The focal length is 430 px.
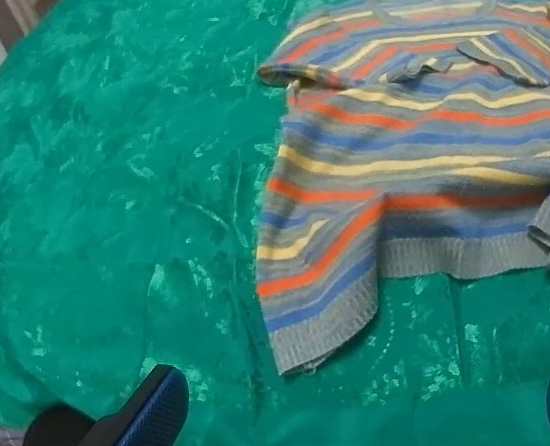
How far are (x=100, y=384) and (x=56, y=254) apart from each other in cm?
16.2

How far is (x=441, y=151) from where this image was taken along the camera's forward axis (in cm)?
34.1

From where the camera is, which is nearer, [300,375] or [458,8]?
[300,375]

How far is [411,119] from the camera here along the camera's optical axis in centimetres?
37.4

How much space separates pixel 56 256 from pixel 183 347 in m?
0.20

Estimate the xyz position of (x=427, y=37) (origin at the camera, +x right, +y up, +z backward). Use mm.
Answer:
(176, 232, -473)

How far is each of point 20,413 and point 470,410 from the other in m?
0.39

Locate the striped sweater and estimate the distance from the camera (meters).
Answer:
(440, 146), 0.345 meters

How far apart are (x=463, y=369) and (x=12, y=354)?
407mm

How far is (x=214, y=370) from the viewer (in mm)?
305

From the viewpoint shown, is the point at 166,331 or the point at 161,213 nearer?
the point at 166,331

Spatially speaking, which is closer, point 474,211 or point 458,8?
point 474,211

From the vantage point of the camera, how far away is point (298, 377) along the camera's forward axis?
11.17 inches

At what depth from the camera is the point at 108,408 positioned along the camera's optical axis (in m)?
0.30

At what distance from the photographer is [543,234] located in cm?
26.4

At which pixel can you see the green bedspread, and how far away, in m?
[90, 131], 0.529 m

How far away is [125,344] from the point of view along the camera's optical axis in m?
0.33

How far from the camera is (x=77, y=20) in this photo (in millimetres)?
896

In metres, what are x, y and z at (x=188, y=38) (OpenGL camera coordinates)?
(-0.144, 0.283, -0.623)
